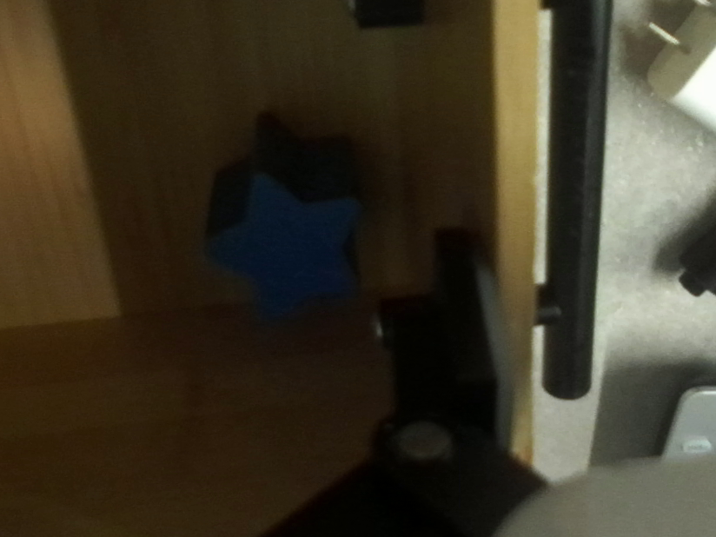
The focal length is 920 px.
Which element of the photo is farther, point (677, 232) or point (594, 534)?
point (677, 232)

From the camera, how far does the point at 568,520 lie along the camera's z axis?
8.1 cm

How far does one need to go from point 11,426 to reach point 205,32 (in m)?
0.12

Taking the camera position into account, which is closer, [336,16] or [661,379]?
[336,16]

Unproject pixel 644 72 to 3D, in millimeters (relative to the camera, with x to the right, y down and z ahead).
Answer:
(85, -58, 275)

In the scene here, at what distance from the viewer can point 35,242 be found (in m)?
0.28

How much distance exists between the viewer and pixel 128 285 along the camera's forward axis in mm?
287

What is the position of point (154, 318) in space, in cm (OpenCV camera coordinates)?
(-6.2, 1.5, 28.9)

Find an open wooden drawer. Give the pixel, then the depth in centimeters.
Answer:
(520,159), 12.5 centimeters

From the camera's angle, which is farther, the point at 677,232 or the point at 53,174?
the point at 677,232

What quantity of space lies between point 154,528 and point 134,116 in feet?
0.36

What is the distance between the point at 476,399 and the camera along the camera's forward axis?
0.376 ft

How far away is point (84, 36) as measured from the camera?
246 millimetres

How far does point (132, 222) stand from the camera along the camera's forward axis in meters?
0.28

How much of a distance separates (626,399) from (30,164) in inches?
8.51

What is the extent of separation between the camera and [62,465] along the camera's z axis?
0.24 m

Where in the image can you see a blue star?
(288,236)

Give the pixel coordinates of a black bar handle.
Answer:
(581, 116)

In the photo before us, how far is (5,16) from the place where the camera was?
0.24 meters

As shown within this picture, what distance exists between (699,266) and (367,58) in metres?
0.13
